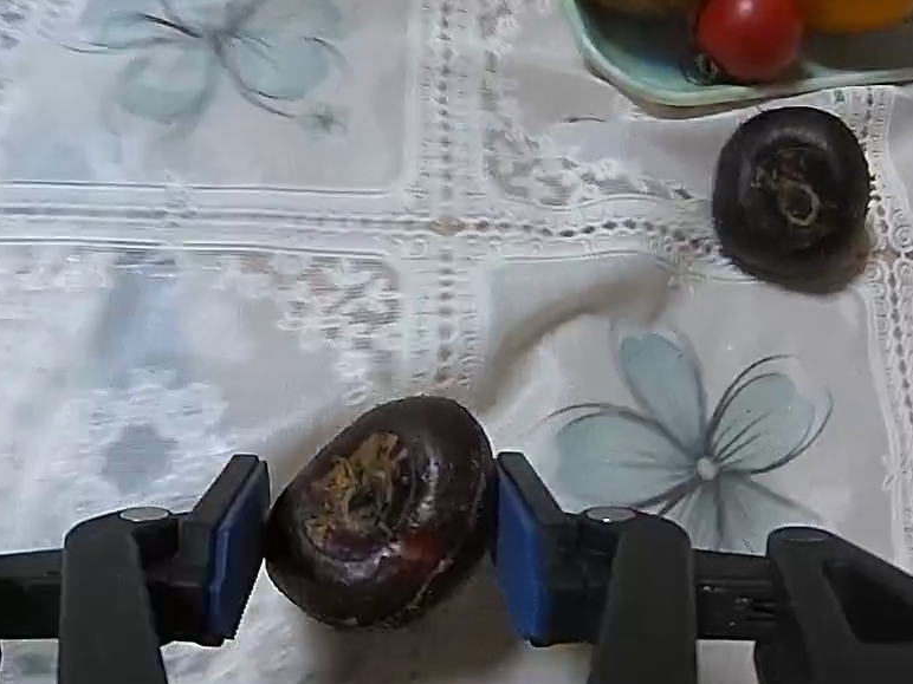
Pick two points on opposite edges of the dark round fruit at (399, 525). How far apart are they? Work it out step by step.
Real size ≈ 3.2 cm
Opposite edges: (322, 449), (457, 583)
Size in pixels = √((457 − 322)² + (583 − 449)²) = 190 px
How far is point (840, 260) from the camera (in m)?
0.222
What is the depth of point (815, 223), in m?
0.210
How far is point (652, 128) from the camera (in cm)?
23.7
